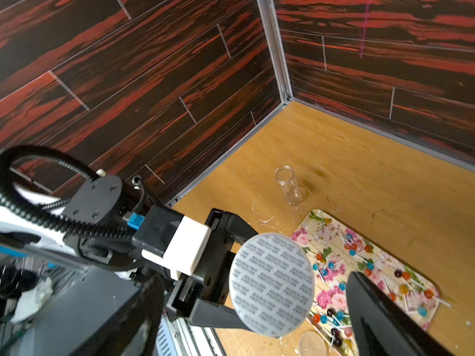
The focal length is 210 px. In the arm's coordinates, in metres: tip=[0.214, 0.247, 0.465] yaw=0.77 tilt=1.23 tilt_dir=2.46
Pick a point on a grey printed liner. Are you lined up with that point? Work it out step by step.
Grey printed liner: pixel (271, 284)
Where the gripper would land if lowered vertically: (270, 302)
Error right in the picture ~ 0.002 m
Error up in the picture ~ 0.008 m
Picture right, in the arm's axes = (cos(yaw), sin(yaw)) = (cos(0.77), sin(0.77)) = (0.718, 0.696)
Picture up, in the arm's axes = (-sin(yaw), cos(yaw)) = (-0.696, 0.718)
Move = error right * picture right + error up * picture up = 0.002 * (0.718, 0.696) + 0.008 * (-0.696, 0.718) = (-0.004, 0.007) m
Target = tip + move = (0.214, 0.247) + (-0.004, 0.007) = (0.210, 0.254) m
Distance to move = sqrt((-0.004)**2 + 0.007**2) = 0.008 m
Lined up (within 0.02 m)? 0.008 < 0.02, so yes
